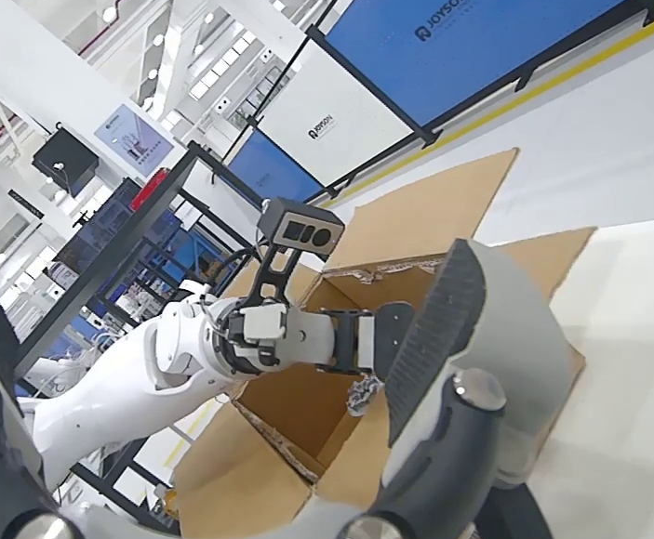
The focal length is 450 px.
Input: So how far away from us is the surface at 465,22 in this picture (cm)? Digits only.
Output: 260.5
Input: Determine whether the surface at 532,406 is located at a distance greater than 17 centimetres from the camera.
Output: no
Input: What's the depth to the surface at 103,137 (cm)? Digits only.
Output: 368.7
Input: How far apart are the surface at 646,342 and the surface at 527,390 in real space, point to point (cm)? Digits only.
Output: 41.2
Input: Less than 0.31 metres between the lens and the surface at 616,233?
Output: no
